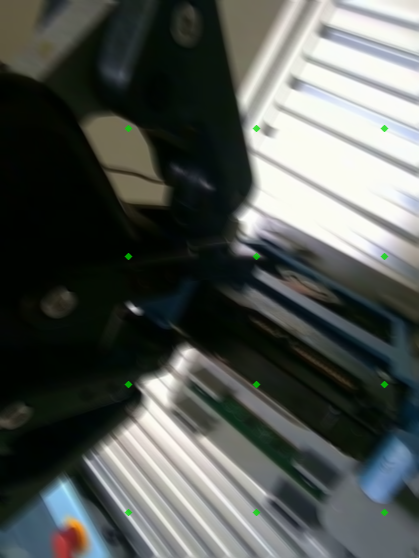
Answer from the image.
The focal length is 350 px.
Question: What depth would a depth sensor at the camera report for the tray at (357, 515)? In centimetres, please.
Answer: Roughly 13.0 centimetres.

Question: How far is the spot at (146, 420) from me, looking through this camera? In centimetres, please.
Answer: Looks like 36.8 centimetres.

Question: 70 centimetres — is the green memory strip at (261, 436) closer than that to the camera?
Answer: yes

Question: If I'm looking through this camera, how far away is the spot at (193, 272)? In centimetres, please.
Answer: It's roughly 10.6 centimetres from the lens.

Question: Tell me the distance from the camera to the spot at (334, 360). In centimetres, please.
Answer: It's 11.6 centimetres away.

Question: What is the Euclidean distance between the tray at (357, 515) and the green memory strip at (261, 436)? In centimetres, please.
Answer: It's about 15.4 centimetres.

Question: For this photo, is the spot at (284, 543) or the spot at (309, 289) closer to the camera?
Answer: The spot at (309, 289) is nearer.

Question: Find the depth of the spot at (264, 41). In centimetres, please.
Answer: Looks like 30.3 centimetres.

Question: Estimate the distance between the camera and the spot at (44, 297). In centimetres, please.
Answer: About 6.2 centimetres from the camera.

